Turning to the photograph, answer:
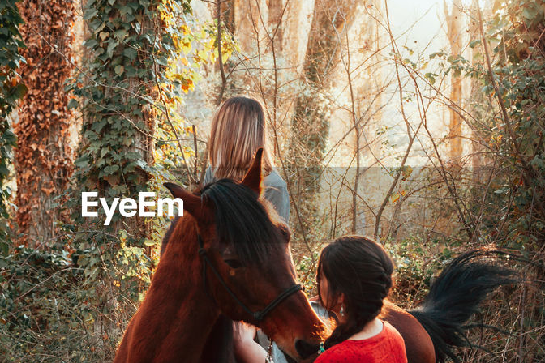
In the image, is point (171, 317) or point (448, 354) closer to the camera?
point (171, 317)

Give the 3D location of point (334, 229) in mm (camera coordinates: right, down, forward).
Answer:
(711, 567, 7833)

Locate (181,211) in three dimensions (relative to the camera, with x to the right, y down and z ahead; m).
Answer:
(-0.41, 0.14, 2.98)

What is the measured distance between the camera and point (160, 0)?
7484mm

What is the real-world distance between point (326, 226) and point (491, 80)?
3326 millimetres

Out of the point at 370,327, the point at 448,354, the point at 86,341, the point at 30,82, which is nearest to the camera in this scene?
the point at 370,327

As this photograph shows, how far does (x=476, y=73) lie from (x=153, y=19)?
11.6 ft

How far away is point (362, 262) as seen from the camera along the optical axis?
2.12 meters

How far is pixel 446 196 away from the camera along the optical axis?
7.05 m

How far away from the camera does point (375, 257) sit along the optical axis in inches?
84.2

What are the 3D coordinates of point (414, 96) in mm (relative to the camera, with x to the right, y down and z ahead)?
(1443, -869, 7051)

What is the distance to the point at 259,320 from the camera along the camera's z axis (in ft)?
8.14

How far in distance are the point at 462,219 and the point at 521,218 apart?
1.89 feet

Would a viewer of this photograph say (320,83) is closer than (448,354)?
No

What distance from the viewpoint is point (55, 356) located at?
5.88 metres

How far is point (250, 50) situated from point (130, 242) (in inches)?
517

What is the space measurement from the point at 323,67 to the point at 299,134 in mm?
1513

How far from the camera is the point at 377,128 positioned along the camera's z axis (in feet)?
34.1

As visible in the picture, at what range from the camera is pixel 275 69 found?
22.8 ft

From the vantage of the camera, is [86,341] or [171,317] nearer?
[171,317]

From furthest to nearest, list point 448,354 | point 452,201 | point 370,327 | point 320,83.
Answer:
point 320,83 → point 452,201 → point 448,354 → point 370,327

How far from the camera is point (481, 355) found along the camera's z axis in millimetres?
5921

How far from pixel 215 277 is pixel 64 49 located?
31.7ft
